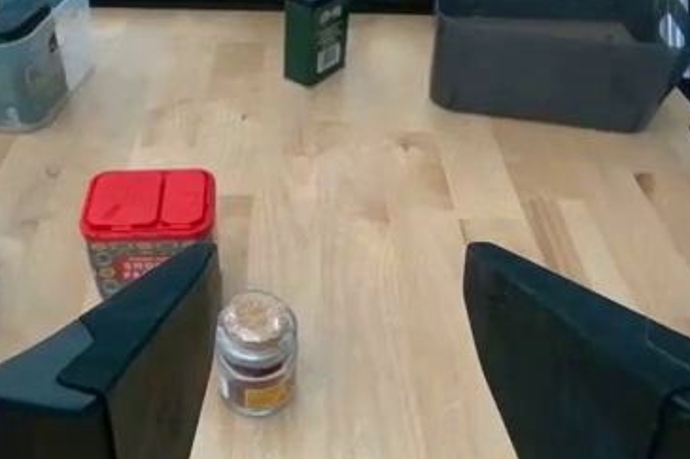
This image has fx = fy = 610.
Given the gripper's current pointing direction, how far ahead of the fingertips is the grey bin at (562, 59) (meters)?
Around 0.367 m
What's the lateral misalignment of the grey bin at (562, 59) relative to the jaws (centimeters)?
20.0 cm right
